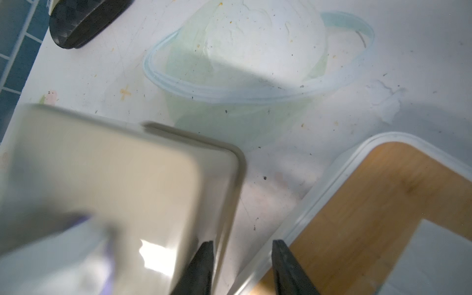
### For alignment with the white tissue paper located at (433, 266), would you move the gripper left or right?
right

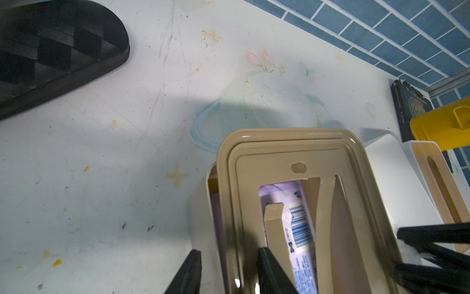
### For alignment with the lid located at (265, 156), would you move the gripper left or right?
right

